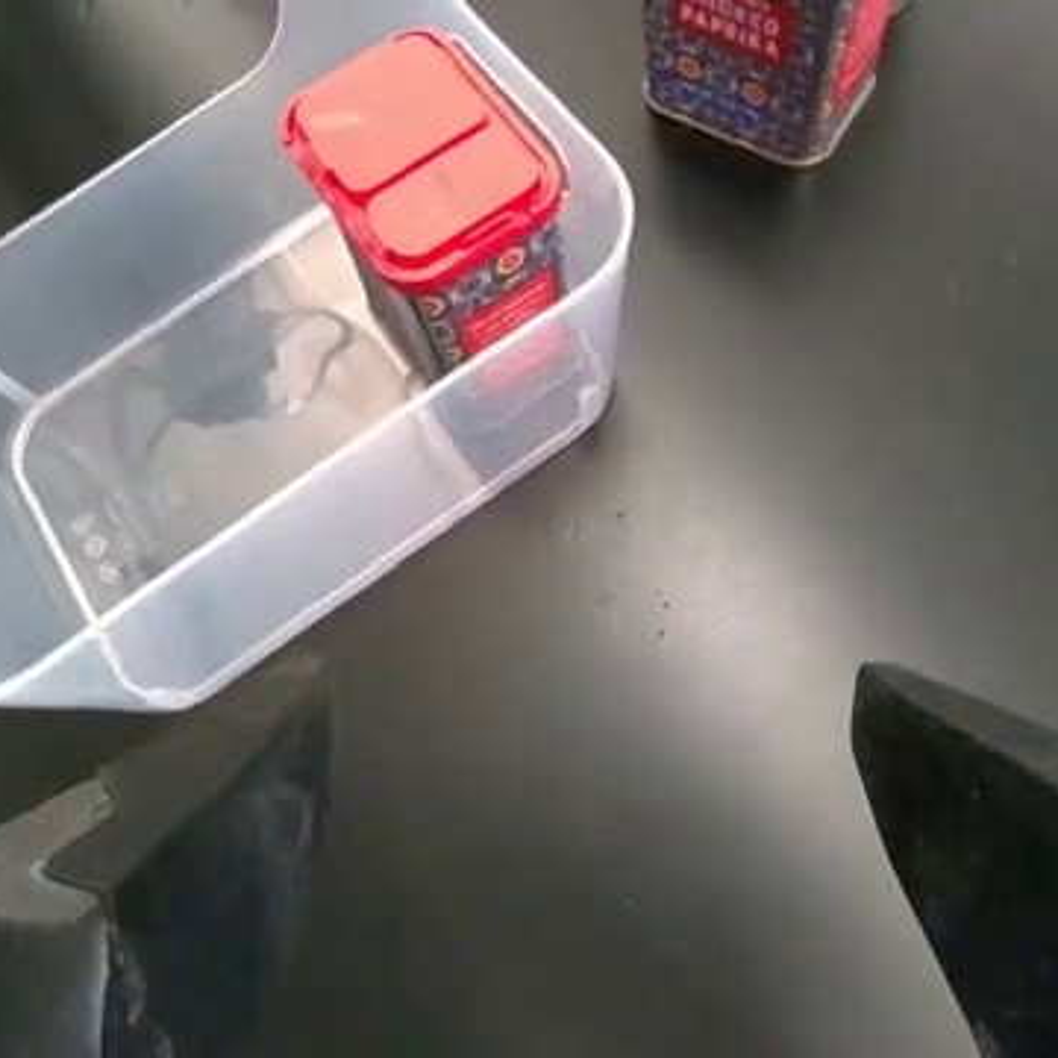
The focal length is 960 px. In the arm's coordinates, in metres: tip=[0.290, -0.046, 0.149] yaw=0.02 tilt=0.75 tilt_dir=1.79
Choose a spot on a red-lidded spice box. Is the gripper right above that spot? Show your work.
Red-lidded spice box: at (430, 166)
Where the gripper would land: (650, 814)
Offset right in the picture ≈ -0.038 m
Offset up in the picture ≈ 0.134 m
Picture right, in the arm's axes = (cos(yaw), sin(yaw)) = (cos(0.02), sin(0.02)) = (1.000, 0.020)
Picture up, in the arm's axes = (-sin(yaw), cos(yaw)) = (-0.020, 1.000)
Move = offset right × picture right + offset up × picture up = -0.038 × (1.000, 0.020) + 0.134 × (-0.020, 1.000) = (-0.041, 0.133) m
Goal = tip + move = (0.290, -0.046) + (-0.041, 0.133) = (0.249, 0.087) m
Length of the move = √((-0.041)² + 0.133²) = 0.139 m
Lined up (within 0.02 m)? 0.139 ≥ 0.02, so no
